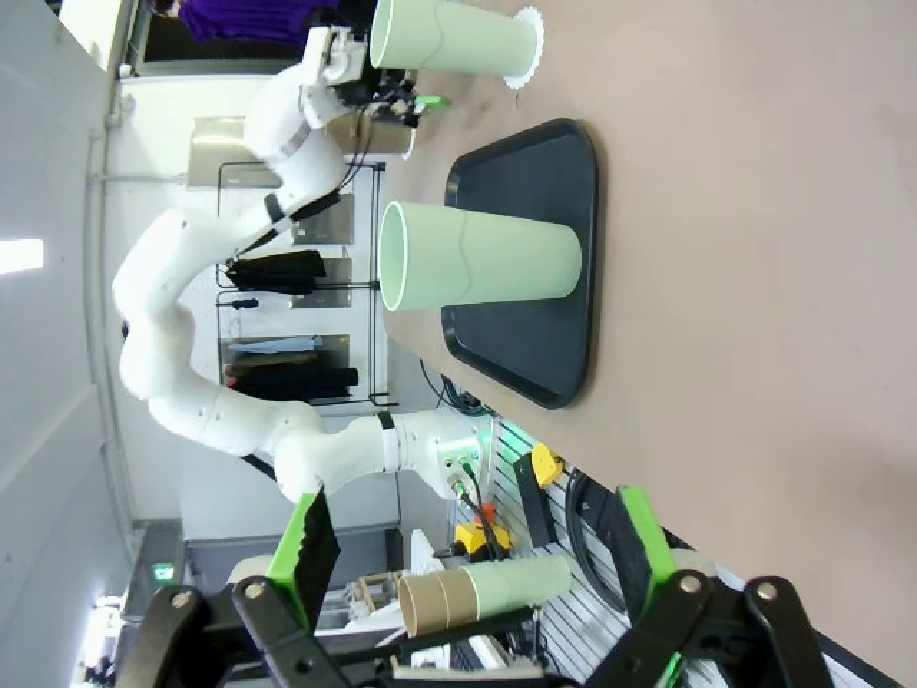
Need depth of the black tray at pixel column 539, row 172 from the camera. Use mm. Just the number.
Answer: 483
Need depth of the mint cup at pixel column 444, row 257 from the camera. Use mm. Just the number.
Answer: 374
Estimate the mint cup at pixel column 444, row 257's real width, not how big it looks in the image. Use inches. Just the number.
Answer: 2.8
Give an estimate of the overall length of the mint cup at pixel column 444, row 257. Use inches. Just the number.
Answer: 6.8
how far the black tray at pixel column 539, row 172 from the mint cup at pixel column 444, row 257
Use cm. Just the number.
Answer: 17.5
